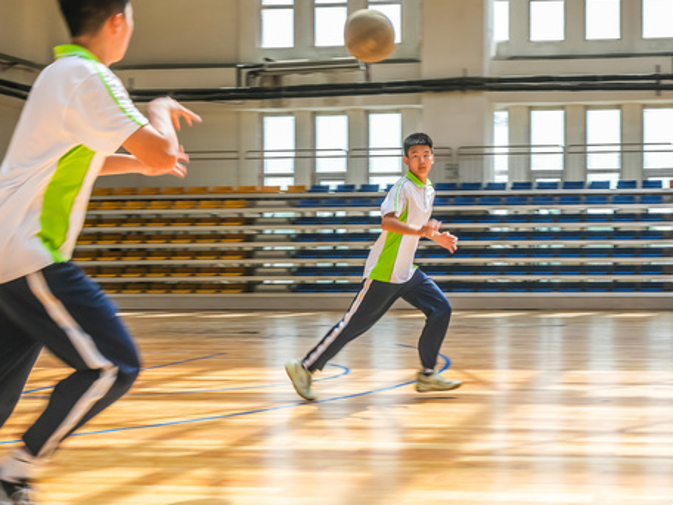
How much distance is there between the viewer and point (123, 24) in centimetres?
251

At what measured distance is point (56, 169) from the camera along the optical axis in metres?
2.39

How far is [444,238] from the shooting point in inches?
215

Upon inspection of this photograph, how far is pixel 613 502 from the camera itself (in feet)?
10.2

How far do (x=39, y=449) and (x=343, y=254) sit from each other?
552 inches

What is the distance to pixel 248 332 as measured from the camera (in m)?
11.0

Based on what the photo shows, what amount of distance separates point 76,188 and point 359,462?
1.89 meters

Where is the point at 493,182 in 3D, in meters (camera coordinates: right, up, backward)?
(2.76, 1.23, -16.44)

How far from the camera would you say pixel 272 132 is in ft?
58.7

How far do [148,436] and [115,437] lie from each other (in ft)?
0.50

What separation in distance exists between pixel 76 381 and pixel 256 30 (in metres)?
15.9

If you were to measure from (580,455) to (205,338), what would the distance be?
22.3 feet

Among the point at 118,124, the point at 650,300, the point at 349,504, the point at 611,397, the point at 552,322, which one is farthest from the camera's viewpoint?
the point at 650,300

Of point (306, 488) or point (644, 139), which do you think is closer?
point (306, 488)

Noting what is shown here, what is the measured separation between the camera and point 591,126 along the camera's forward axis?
55.8 ft

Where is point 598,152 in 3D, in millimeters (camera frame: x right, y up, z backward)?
(4612, 1754, -16545)

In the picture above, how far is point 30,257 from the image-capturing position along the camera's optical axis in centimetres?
236

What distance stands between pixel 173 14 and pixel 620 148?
8739mm

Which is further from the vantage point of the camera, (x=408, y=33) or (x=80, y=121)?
(x=408, y=33)

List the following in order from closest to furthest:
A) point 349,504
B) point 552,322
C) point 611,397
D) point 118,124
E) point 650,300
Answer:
point 118,124, point 349,504, point 611,397, point 552,322, point 650,300

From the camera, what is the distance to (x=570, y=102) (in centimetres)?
1664

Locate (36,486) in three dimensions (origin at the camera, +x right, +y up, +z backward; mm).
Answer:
(-1099, -856, -3379)
